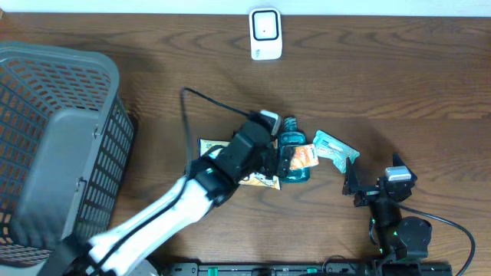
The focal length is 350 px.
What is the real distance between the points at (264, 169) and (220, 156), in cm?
14.0
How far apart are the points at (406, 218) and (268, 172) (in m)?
0.27
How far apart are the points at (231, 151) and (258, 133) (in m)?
0.06
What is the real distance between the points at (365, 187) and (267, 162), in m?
0.20
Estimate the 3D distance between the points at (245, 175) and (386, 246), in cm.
30.1
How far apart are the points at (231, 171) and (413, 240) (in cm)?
32.8
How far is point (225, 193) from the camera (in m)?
0.58
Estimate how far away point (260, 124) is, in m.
0.63
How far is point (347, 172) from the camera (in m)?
0.76
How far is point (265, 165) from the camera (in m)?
0.71
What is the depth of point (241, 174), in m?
0.64
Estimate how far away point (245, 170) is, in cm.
64.4
